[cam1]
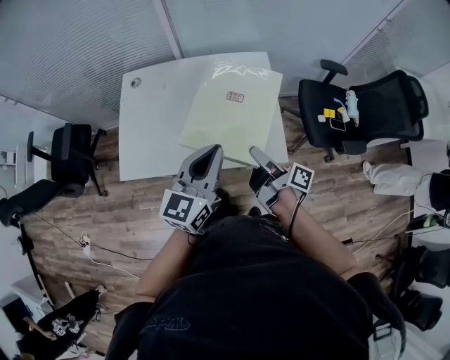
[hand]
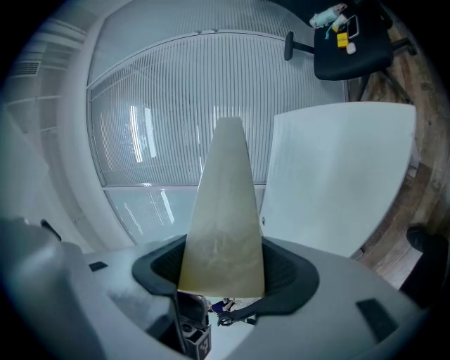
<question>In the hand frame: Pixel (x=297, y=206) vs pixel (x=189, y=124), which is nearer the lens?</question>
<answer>Pixel (x=297, y=206) is closest.</answer>
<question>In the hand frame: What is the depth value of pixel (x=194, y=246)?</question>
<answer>Somewhere near 7 cm.</answer>
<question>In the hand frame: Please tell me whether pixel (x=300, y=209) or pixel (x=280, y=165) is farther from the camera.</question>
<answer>Pixel (x=280, y=165) is farther.</answer>
